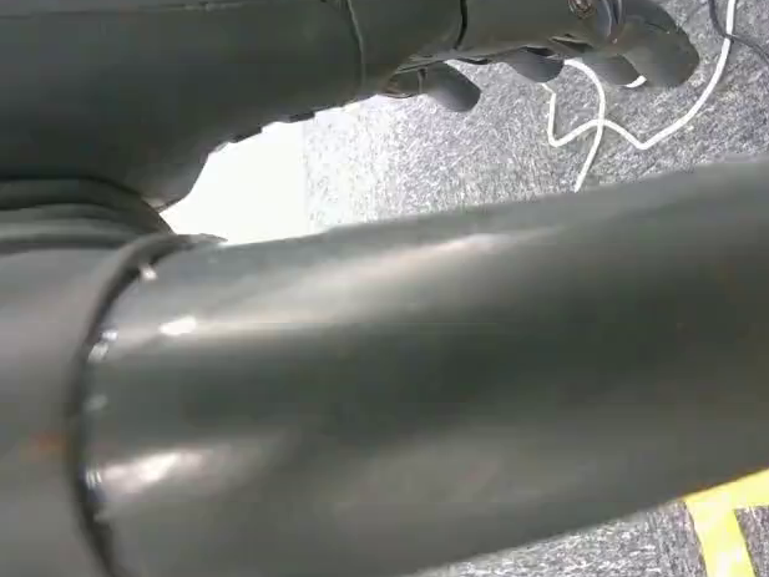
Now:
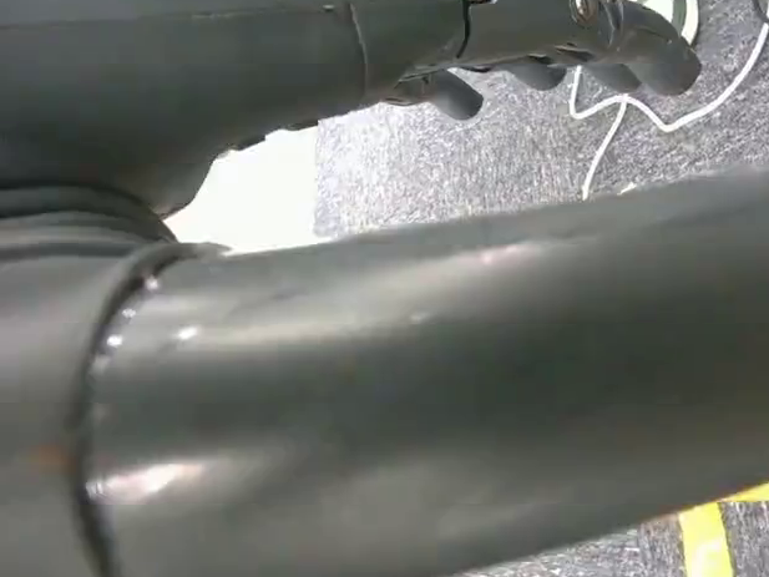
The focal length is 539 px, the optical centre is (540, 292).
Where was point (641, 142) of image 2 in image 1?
[620, 162]
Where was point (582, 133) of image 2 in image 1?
[562, 160]
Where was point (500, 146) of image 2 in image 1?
[484, 181]
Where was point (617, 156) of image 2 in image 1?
[598, 178]
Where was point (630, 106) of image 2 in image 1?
[606, 129]
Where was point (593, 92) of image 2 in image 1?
[570, 119]
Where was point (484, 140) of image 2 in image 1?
[468, 176]
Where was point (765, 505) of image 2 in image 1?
out of view
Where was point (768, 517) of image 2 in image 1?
out of view
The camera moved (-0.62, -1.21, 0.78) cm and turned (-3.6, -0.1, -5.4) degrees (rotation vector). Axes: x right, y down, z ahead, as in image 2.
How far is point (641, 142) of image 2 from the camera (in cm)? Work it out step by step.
In image 1: (620, 162)
Lens distortion: small
With the camera's turn undone = (620, 162) rotated by (3.6, 0.1, 5.4) degrees = (636, 134)
Disparity in y = 134 − 142 = -8 px, too small to triangulate
Estimated depth ≈ 76.8 cm
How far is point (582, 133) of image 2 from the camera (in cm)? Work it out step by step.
In image 1: (562, 160)
Lens distortion: small
With the camera's turn undone = (562, 160) rotated by (3.6, 0.1, 5.4) degrees = (577, 126)
Disparity in y = 126 − 133 = -7 px, too small to triangulate
Estimated depth ≈ 86.6 cm
